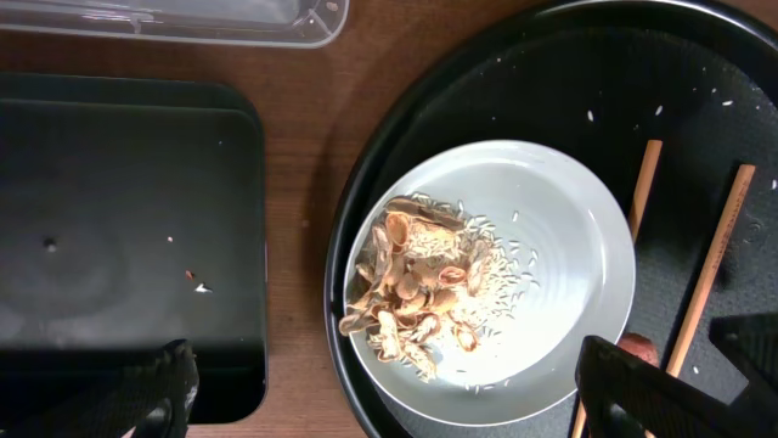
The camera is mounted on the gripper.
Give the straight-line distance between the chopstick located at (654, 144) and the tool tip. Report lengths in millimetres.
~248 mm.
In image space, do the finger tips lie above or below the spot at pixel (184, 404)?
Above.
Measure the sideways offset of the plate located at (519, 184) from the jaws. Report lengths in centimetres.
Right: 8.2 cm.
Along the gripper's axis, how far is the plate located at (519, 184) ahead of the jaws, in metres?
~0.165 m.
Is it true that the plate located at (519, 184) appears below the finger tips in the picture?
No.
